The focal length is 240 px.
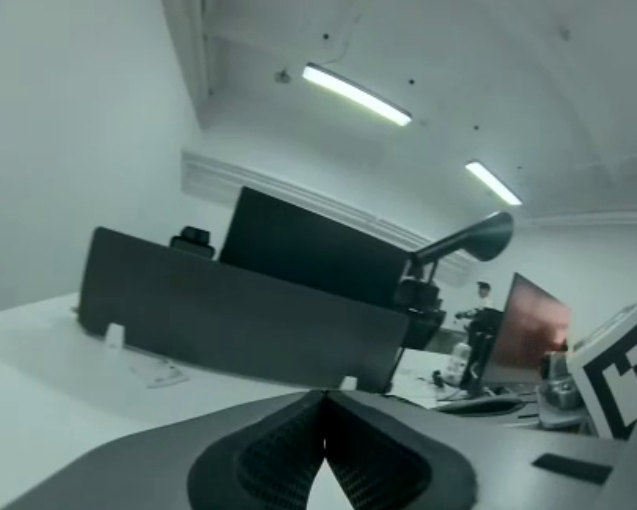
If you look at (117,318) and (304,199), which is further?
(304,199)

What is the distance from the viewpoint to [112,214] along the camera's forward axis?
5.340 ft

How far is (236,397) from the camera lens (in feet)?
1.395

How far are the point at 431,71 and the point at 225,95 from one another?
287.1 centimetres

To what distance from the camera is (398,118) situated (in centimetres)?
231.9

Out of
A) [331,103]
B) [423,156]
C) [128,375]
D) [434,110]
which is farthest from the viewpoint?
[423,156]

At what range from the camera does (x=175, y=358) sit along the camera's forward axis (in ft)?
1.516

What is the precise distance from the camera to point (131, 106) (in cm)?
139.9

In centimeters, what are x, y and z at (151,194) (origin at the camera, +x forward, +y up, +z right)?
(227.2, 68.5, -180.8)

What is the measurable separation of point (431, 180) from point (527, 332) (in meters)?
3.879

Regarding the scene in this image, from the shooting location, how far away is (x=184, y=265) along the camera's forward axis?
46.8cm

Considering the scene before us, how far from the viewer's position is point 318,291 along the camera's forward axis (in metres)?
0.550

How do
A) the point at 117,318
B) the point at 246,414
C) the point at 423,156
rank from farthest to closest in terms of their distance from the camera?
1. the point at 423,156
2. the point at 117,318
3. the point at 246,414

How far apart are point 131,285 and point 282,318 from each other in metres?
0.346

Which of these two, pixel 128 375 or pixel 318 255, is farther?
pixel 318 255

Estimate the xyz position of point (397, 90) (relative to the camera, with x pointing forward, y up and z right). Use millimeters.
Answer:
(2580, 2060, 956)

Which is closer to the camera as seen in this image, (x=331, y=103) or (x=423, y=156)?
(x=331, y=103)

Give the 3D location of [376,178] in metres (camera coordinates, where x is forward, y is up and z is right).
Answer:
(3.685, 1.235, 0.925)

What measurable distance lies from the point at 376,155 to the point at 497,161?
189.5 cm

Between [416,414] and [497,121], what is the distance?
3659 mm

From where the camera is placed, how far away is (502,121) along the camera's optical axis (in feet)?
7.705

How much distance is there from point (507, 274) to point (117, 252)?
4.684 meters

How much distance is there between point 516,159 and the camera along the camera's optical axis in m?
2.770
